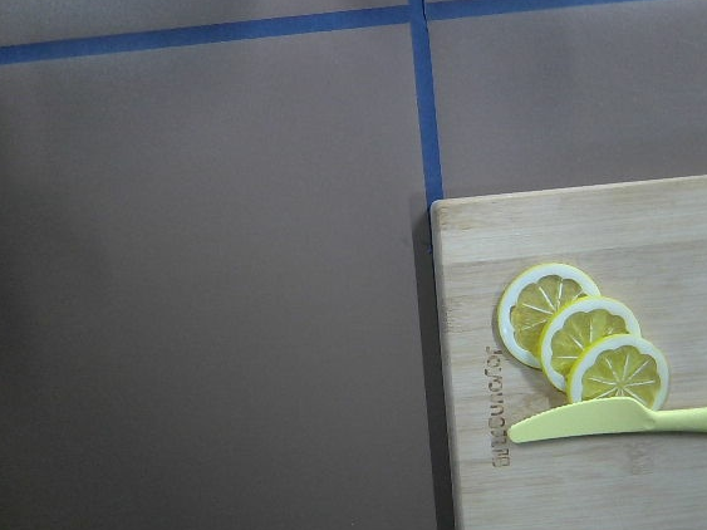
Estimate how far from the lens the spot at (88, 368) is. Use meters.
approx. 0.337 meters
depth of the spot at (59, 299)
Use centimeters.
approx. 33.5 centimeters
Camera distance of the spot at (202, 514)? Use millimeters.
approx. 344 millimeters
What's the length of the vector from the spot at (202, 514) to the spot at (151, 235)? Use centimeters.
approx. 16.7 centimeters
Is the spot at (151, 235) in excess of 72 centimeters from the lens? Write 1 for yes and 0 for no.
0
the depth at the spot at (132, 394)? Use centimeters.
approx. 33.9 centimeters
